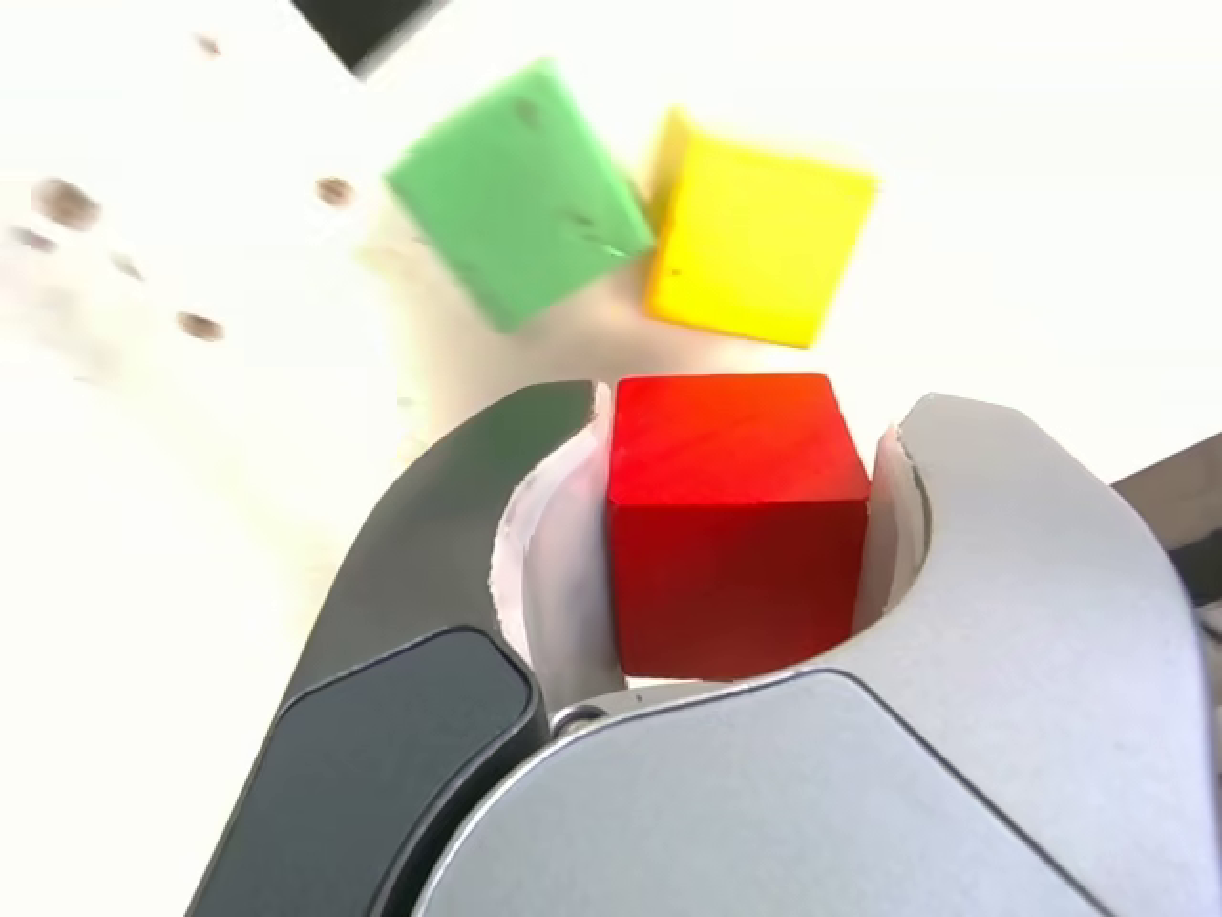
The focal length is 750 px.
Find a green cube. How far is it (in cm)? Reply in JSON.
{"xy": [510, 186], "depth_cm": 14.8}
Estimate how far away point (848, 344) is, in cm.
21.6
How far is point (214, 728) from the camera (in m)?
0.298
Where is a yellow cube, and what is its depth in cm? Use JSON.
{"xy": [760, 228], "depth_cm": 15.5}
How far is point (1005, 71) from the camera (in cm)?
17.7
